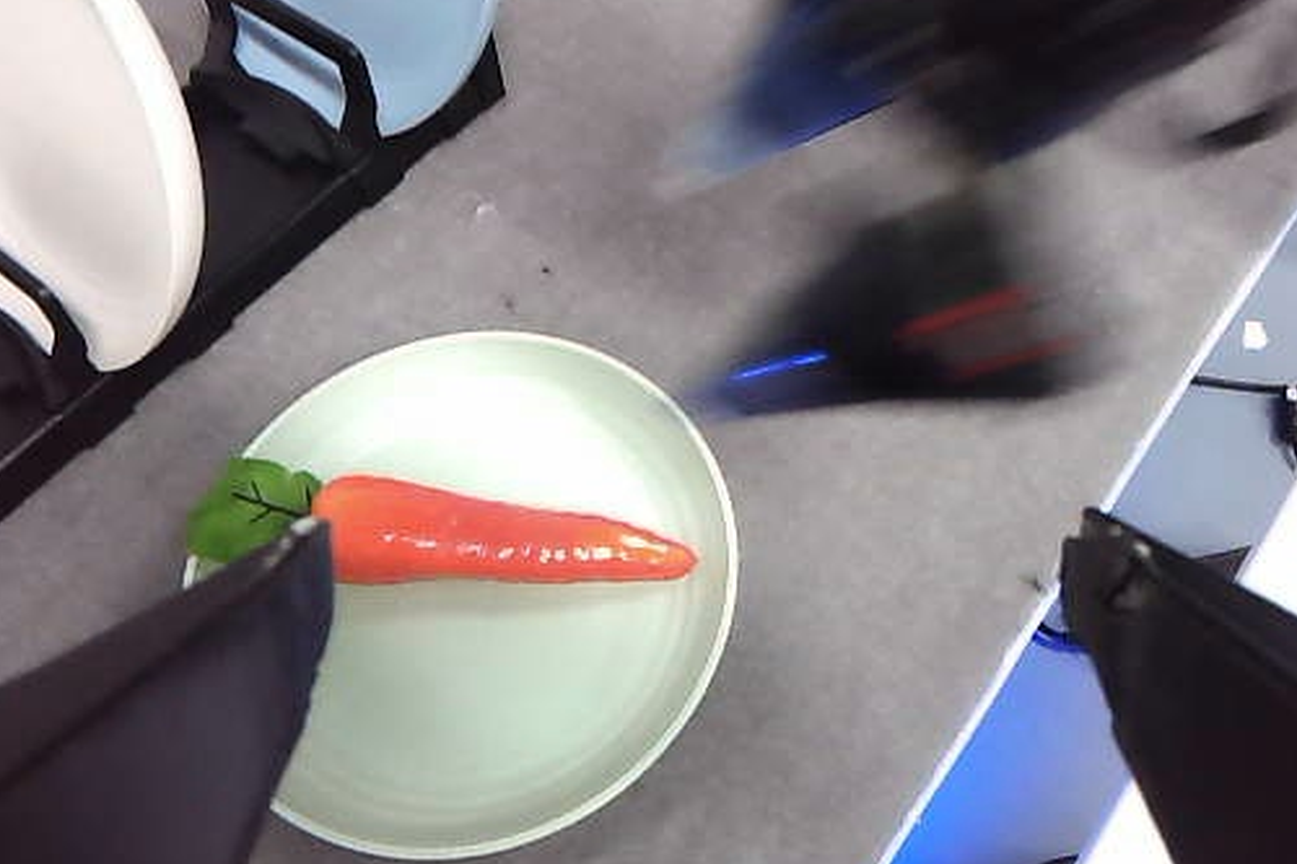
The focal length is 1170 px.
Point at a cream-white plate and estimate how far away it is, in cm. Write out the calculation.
Position in the image: (486, 714)
Edges: (478, 332), (519, 844)
Apparent size = sqrt((519 - 478)**2 + (844 - 332)**2) = 514 px
Actual size ~ 19.7 cm
Distance = focal length * actual size / apparent size = 1170 * 19.7 / 514 = 44.8 cm
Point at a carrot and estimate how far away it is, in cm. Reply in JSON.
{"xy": [400, 533], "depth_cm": 42.6}
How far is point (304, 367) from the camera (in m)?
0.511
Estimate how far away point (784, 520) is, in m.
0.467
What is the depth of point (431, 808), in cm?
40.0
